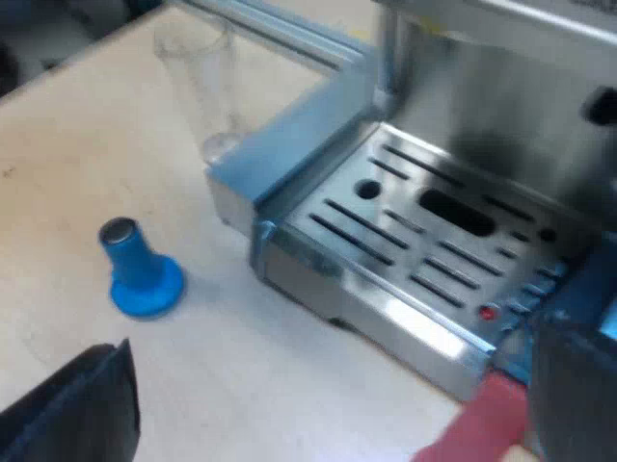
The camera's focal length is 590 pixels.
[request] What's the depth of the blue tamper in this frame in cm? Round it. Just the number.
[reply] 39
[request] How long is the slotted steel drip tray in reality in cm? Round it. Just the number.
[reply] 16
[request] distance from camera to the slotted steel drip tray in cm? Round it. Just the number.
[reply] 35
